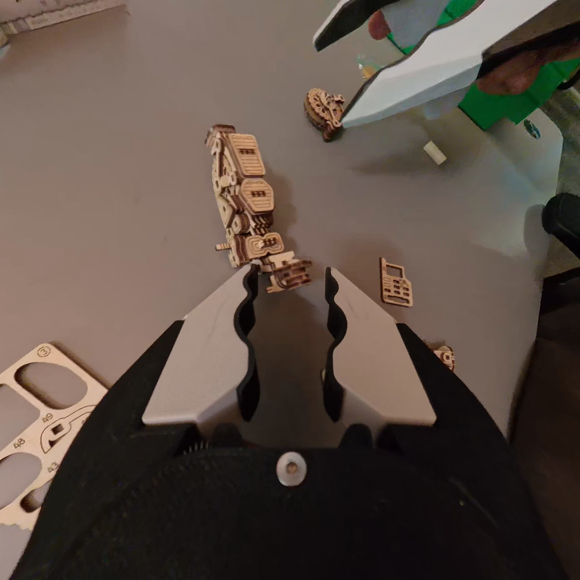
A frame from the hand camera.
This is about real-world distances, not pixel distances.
The straight-line distance between the spot at column 128, row 225 and the spot at column 239, row 252 is 6.9 cm.
The spot at column 349, row 32 lies at roughly 14.9 cm from the camera.
The Euclidean distance from the spot at column 474, row 425 to the spot at column 545, row 417 measures 20.9 cm.
The distance between the lens and the spot at column 128, row 225 is 15.4 cm.
From the lens, the spot at column 474, row 425 is about 6.0 cm away.
From the viewpoint of this photo, the spot at column 545, row 417 is 18.9 cm away.
